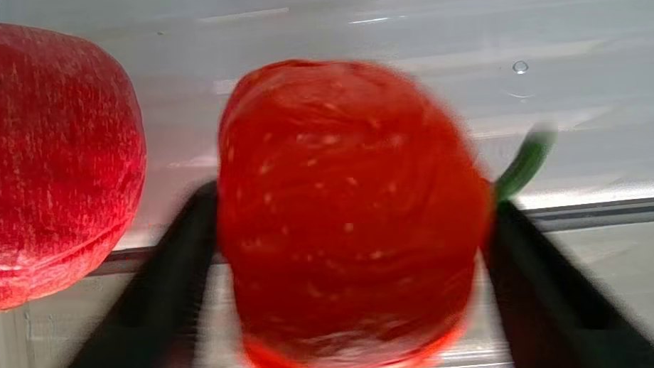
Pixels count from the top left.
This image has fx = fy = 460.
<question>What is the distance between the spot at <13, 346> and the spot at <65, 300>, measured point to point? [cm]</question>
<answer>3.6</answer>
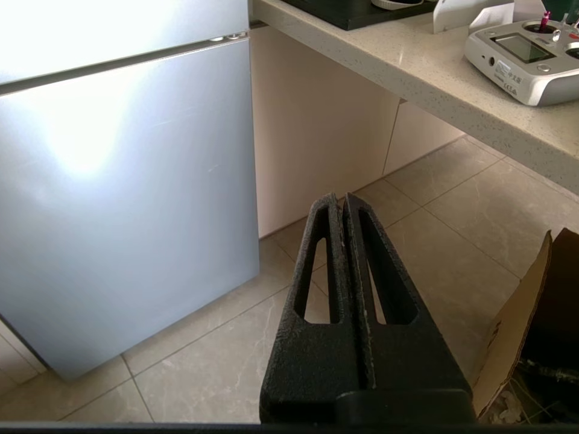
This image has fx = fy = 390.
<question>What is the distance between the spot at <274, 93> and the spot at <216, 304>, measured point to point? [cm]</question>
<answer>69.2</answer>
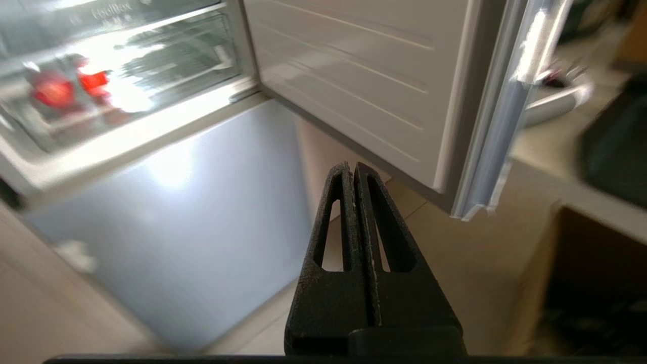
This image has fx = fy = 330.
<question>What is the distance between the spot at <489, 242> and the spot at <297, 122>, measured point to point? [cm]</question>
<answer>104.8</answer>
